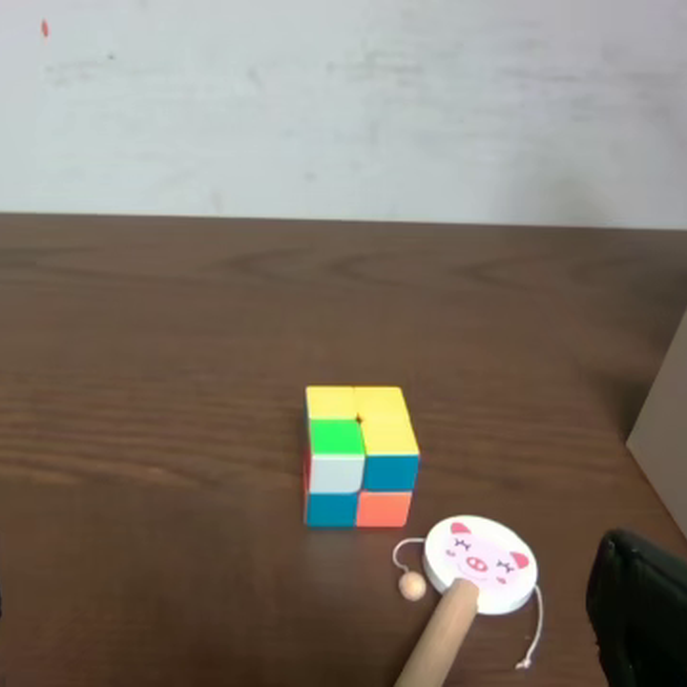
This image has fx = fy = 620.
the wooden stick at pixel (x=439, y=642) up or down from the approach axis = down
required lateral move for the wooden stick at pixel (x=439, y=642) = right
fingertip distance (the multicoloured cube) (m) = 0.19
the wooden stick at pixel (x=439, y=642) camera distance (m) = 0.24
